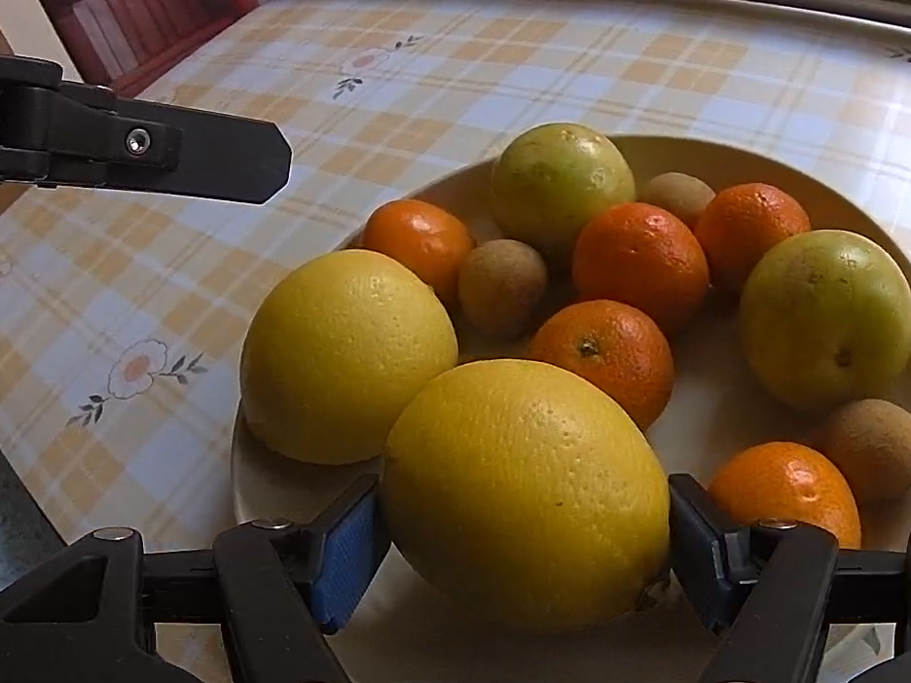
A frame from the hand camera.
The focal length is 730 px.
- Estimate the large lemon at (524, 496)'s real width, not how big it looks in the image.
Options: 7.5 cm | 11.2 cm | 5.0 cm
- 5.0 cm
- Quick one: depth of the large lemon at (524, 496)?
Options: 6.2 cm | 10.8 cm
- 10.8 cm
